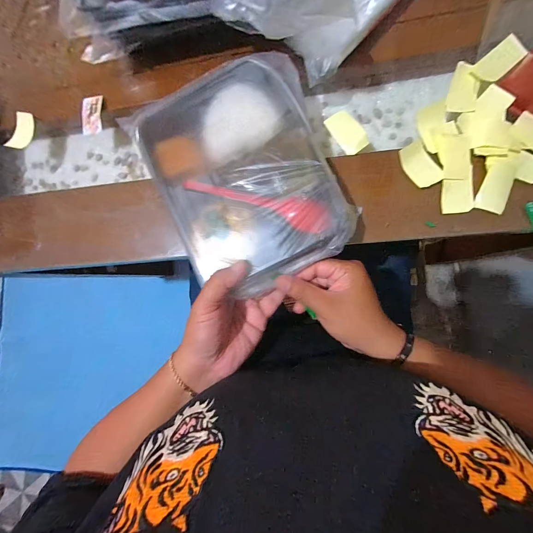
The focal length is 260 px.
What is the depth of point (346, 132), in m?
0.31
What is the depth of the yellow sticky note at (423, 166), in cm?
29.1
